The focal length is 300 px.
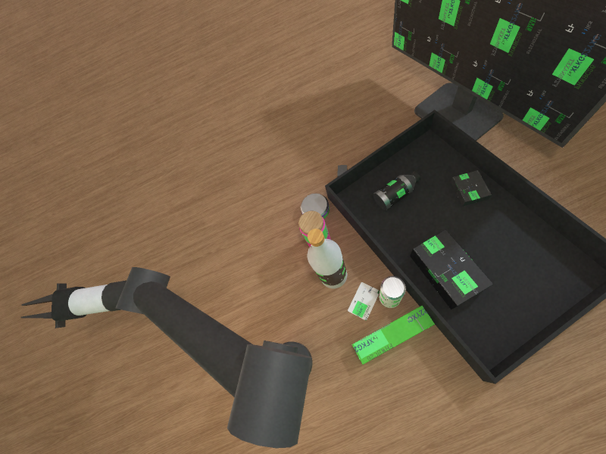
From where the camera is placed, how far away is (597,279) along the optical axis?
68.9cm

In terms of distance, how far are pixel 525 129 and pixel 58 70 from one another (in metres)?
2.101

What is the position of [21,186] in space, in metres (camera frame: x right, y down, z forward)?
(-1.179, -0.170, 1.243)

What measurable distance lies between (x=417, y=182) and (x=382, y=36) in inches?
26.17

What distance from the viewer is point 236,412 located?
29.5cm

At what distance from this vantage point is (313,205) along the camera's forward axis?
882mm

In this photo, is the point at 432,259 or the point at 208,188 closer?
the point at 432,259

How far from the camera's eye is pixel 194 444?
73.1 cm

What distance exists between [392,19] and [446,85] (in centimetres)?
42.0

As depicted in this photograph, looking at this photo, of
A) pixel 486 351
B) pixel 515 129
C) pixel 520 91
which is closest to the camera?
pixel 486 351

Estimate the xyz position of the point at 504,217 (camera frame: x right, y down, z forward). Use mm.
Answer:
(535, -25, 787)

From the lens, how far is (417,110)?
3.176ft

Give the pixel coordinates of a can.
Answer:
(315, 204)

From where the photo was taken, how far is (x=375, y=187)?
2.952 feet

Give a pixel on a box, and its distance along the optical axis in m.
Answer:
(392, 334), 0.702 m

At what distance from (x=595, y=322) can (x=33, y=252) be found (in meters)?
1.696

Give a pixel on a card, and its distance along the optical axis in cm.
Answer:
(363, 301), 77.9 cm

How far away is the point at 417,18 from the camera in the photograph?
2.723 feet

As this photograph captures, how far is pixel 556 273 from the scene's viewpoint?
0.711 meters

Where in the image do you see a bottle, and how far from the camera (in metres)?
[326, 259], 0.618 metres

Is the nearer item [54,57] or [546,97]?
[546,97]
